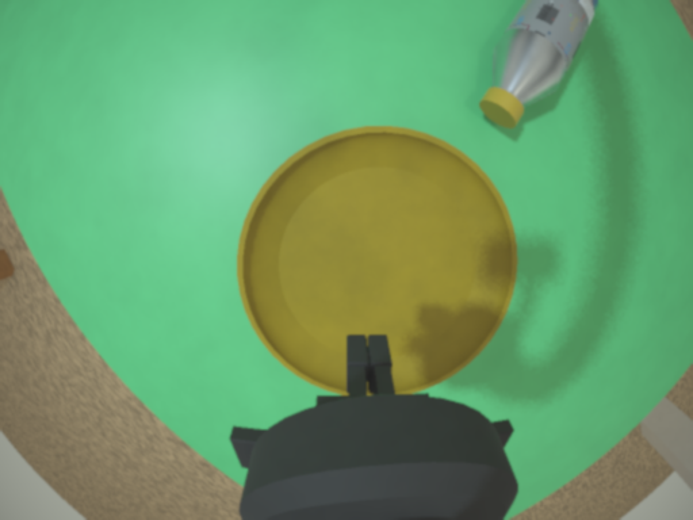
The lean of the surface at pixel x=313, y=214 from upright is 90°.
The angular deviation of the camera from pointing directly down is 14°.
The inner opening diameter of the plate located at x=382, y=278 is 0.200 meters.
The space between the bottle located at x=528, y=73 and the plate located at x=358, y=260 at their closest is 0.038 meters.
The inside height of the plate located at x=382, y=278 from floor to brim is 0.021 meters.
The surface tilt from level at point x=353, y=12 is 0°.
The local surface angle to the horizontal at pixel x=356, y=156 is 31°.
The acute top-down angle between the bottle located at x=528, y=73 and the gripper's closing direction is 57°.
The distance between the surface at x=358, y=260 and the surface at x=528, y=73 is 0.184 meters.
